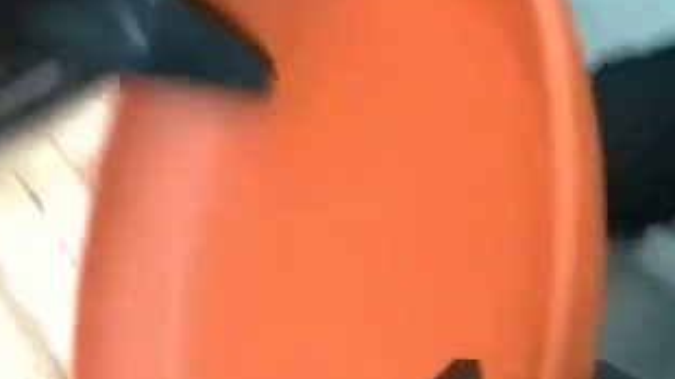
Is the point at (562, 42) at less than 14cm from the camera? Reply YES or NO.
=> YES.
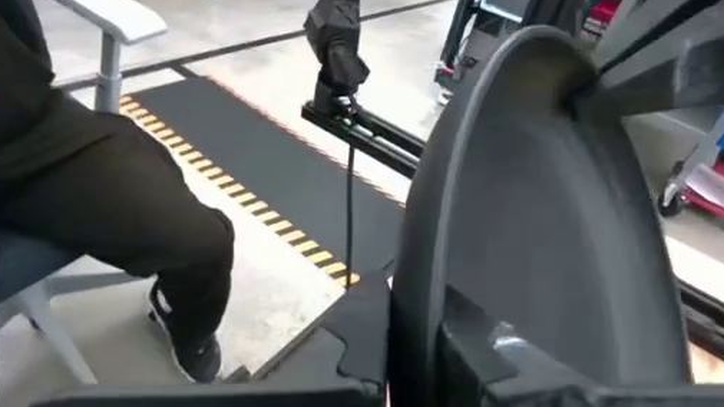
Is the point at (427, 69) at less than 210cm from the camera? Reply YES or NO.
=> NO.
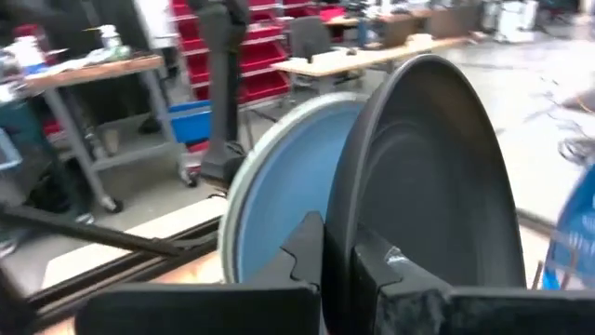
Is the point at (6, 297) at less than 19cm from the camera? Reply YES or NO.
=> NO.
